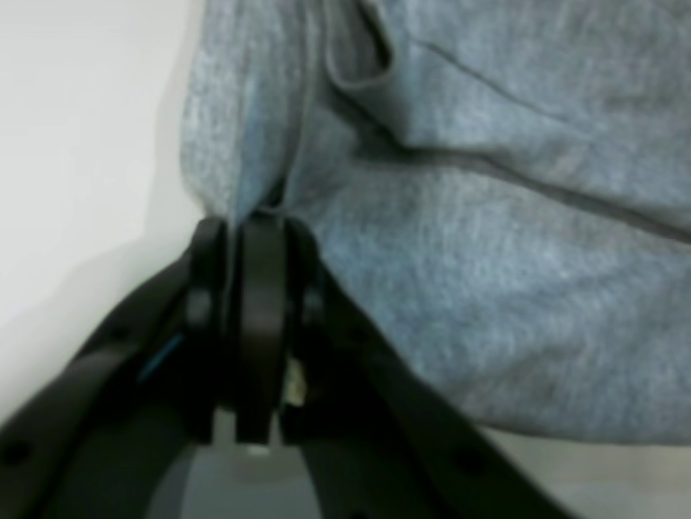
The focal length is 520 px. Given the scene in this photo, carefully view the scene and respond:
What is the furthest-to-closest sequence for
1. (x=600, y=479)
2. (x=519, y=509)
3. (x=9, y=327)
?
(x=600, y=479) > (x=9, y=327) > (x=519, y=509)

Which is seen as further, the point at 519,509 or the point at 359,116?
the point at 359,116

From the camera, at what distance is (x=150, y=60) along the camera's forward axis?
0.11m

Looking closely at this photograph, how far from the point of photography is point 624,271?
6.67 inches

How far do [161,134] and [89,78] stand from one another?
1.9cm

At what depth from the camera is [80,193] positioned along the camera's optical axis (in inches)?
4.25

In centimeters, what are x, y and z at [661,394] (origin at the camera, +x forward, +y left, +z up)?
(17.4, -9.3, -4.1)

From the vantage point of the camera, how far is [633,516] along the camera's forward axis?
0.18 m

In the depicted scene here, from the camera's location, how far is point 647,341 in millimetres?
172

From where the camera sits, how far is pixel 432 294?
142mm

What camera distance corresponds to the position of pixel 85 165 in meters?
0.11

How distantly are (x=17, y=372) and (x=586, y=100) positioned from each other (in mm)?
165

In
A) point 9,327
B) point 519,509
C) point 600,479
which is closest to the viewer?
point 519,509

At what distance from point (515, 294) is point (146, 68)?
0.11m

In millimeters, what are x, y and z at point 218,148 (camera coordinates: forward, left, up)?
(114, 28, 25)

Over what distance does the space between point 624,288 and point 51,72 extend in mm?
164

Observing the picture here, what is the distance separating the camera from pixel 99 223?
0.11 m

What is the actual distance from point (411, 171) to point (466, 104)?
0.073 ft

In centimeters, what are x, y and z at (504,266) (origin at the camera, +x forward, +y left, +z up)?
(15.1, -4.2, -0.2)

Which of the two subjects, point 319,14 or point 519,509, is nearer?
point 519,509

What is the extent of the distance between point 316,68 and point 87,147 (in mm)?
56

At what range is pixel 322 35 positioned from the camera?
127 millimetres
